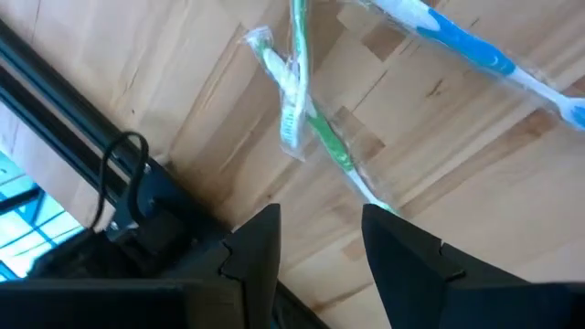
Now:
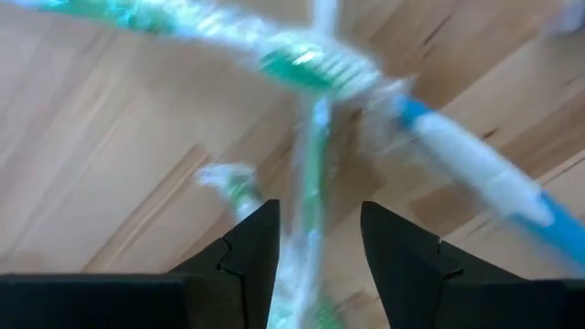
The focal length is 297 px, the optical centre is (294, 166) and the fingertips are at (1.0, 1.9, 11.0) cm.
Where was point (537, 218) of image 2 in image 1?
[429, 27]
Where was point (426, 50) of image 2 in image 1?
out of view
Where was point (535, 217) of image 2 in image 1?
[428, 27]
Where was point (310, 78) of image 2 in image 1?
out of view
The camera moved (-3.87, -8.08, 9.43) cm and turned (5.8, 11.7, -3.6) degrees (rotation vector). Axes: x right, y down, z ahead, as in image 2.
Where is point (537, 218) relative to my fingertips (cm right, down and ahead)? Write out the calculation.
Same point in image 1: (429, 27)
Lens distortion: small
Corrected for the turn = (429, 27) rotated by (-5.8, -11.7, 3.6) degrees = (364, 76)
Disparity in x = 364 - 537 = -173 px
Pixels from centre = 364 - 294 = 70 px
Depth = (focal length * move right - pixels from centre * move ahead) / disparity = (297 * (-3.87) - 70 * 9.43) / (-173) = (-1149.39 - 660.1) / (-173) = -1809.49 / (-173) = 10.5 cm
Right of the camera = (x - centre x) * depth / focal length = (537 - 294) * 10.5 / 297 = 8.6 cm
Down from the camera = (y - centre y) * depth / focal length = (218 - 166) * 10.5 / 297 = 1.8 cm
From the fingertips = (right, down, depth) - fingertips = (8.6, 1.8, 10.5) - (1.0, 1.9, 11.0) = (7.6, -0.1, -0.5) cm
Between the fingers? no
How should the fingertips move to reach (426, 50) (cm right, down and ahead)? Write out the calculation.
Same point in image 1: out of view, so can't triangulate
Estimated depth ≈ 10.3 cm
Right of the camera = (x - centre x) * depth / focal length = (426 - 294) * 10.3 / 297 = 4.6 cm
Down from the camera = (y - centre y) * depth / focal length = (50 - 166) * 10.3 / 297 = -4.0 cm
From the fingertips = (right, down, depth) - fingertips = (4.6, -4.0, 10.3) - (1.0, 1.9, 11.0) = (3.6, -5.9, -0.7) cm
Between the fingers? no
